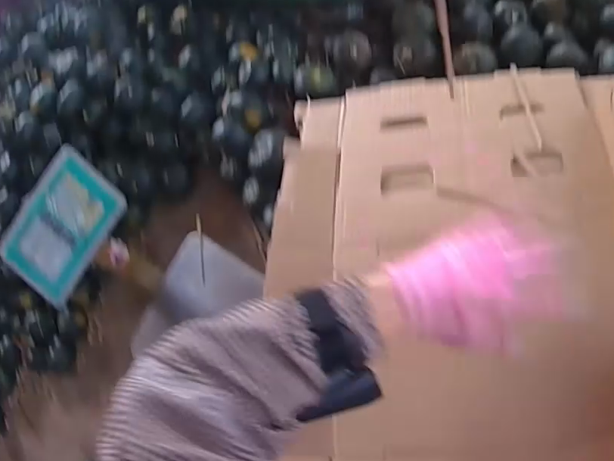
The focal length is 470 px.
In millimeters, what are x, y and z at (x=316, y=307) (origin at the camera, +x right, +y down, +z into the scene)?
(5, 54, 324)

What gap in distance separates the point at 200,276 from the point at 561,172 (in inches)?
27.00

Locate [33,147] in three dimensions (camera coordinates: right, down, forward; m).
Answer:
(-0.733, -0.159, 1.060)

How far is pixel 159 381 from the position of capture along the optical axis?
10.88 inches

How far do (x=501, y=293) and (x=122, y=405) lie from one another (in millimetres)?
278

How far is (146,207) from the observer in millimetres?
1090

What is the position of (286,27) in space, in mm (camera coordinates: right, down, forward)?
(-67, -493, 1082)

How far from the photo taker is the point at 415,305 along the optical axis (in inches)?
13.25

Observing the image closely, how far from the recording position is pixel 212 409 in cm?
25.6

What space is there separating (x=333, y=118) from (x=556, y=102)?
273mm

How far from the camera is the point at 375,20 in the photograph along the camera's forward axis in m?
0.97

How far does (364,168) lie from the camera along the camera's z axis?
51.2 cm

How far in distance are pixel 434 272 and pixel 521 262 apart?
71 millimetres

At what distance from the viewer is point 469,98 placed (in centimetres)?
50.1

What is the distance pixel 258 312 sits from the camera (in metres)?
0.31

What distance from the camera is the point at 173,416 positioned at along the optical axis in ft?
0.81
